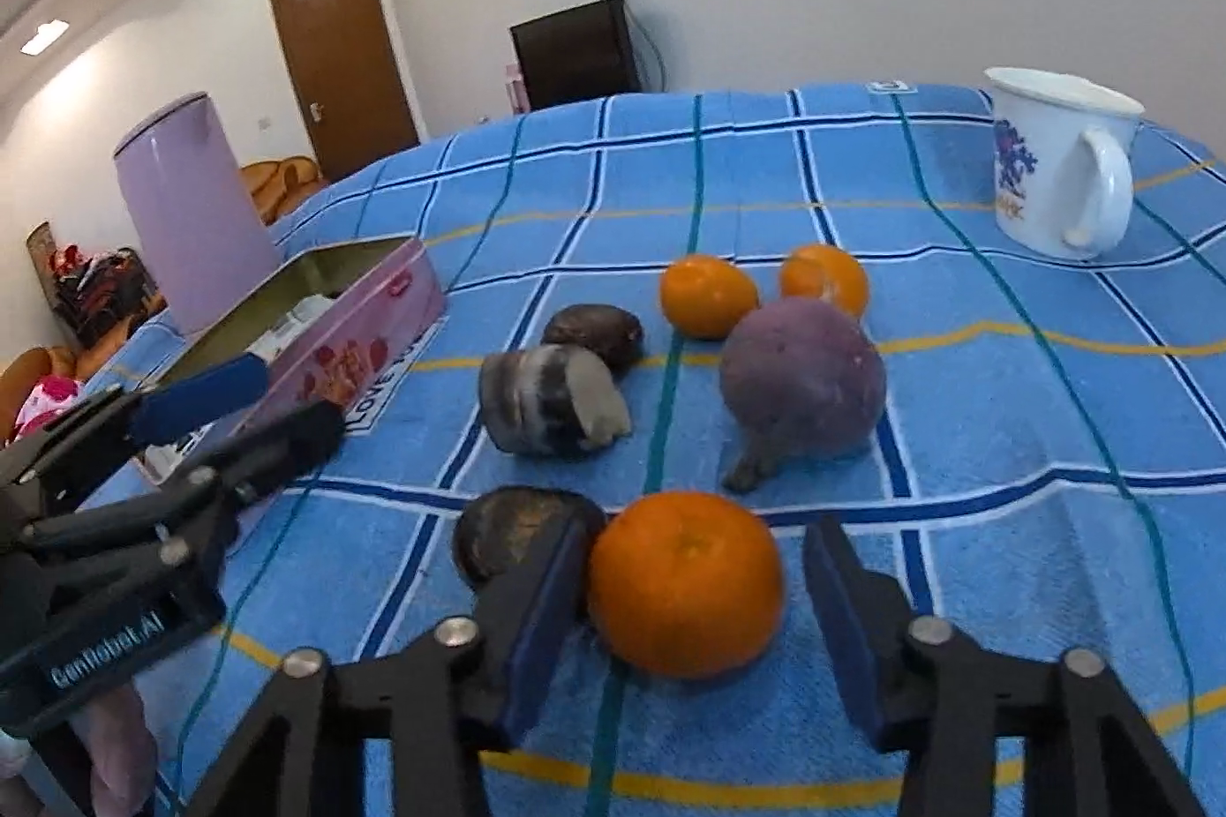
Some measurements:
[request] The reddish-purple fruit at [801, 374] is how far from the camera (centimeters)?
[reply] About 14.4 cm.
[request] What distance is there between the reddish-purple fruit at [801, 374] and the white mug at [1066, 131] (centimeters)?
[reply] I'd say 20.9 cm.
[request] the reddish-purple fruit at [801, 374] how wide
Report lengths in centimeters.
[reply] I'd say 4.7 cm.
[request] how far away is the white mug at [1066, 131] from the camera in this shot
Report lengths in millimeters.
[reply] The depth is 199 mm.
